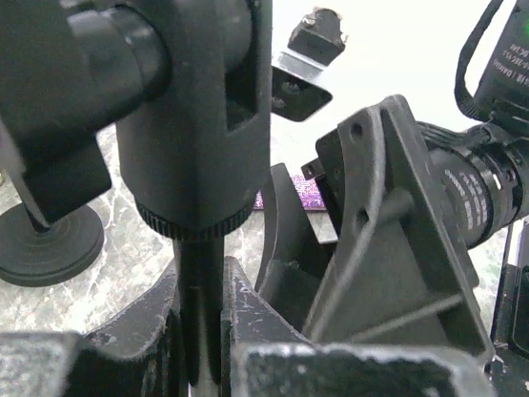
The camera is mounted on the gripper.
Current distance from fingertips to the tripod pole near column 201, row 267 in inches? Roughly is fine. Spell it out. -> two inches
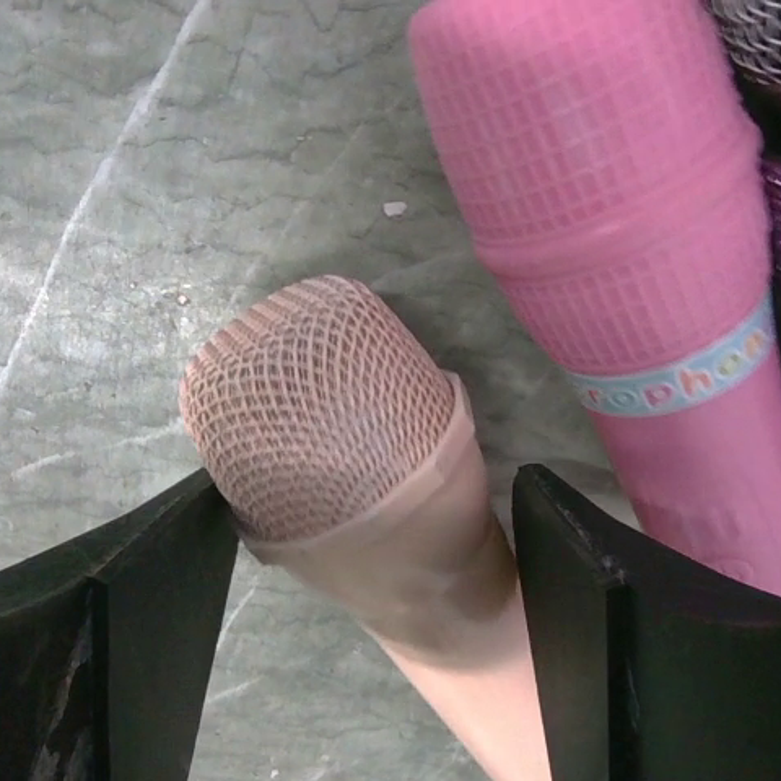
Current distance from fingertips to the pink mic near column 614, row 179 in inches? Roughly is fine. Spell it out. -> three inches
